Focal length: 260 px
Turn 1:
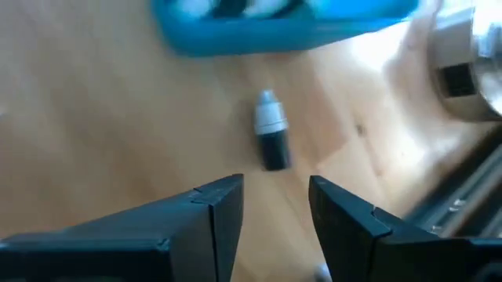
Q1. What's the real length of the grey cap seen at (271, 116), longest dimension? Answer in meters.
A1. 0.029

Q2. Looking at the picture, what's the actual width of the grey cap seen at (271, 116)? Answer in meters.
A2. 0.019

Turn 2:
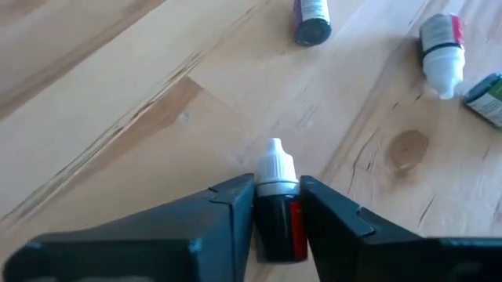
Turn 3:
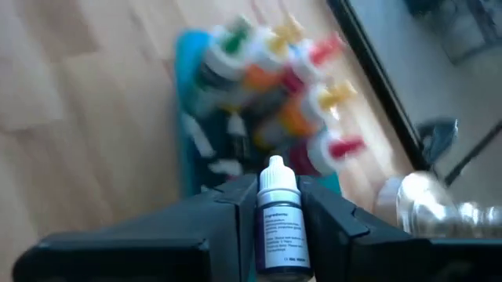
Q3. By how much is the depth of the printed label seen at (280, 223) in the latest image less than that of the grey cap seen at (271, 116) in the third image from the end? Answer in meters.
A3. 0.085

